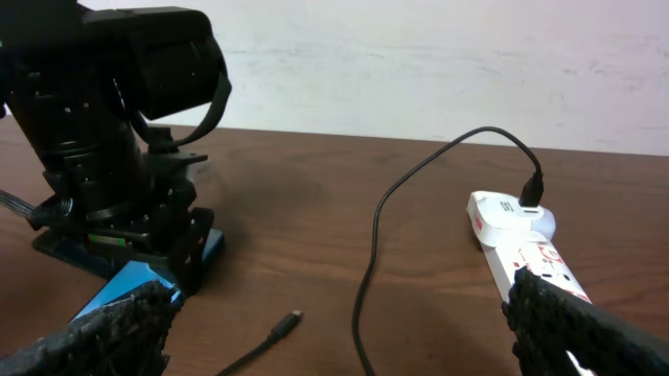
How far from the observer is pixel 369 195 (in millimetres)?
452

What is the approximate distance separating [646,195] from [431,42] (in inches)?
14.55

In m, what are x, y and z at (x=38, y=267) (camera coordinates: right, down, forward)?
(-0.292, 0.081, 0.335)

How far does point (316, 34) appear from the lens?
540mm

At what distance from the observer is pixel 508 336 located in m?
0.273

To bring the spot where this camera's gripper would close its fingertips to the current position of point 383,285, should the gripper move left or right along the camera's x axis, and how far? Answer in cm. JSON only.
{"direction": "right", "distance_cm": 4.9}

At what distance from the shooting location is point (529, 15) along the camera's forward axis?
0.497 meters

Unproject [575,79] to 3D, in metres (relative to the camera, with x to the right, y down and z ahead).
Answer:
(0.389, -0.170, 0.535)

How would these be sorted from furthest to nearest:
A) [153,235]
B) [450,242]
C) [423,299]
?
[450,242] > [423,299] > [153,235]

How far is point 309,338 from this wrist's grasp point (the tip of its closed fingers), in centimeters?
19.8

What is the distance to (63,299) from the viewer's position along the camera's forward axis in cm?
30.1

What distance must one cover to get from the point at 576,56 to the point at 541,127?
11.8 centimetres

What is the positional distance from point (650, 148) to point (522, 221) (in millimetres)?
461

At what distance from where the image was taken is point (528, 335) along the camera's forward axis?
0.087m

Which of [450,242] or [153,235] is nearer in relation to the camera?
[153,235]

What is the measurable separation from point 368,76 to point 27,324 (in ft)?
1.706

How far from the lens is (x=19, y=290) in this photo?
0.310 meters

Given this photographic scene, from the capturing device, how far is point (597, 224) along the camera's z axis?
1.321 ft

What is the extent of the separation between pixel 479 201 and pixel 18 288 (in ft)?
1.484

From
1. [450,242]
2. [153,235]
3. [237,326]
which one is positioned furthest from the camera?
[450,242]

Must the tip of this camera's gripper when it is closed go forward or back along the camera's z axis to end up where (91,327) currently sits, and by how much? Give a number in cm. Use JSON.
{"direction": "back", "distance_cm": 2.5}

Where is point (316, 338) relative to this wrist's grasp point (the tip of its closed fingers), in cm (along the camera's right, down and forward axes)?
(-1.2, 8.8, 17.7)

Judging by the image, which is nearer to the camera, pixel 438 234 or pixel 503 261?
pixel 503 261

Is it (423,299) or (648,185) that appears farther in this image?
(648,185)

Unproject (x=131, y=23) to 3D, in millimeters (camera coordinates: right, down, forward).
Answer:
(-119, -97, 199)

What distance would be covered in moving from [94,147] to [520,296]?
9.42 inches

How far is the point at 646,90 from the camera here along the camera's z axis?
530mm
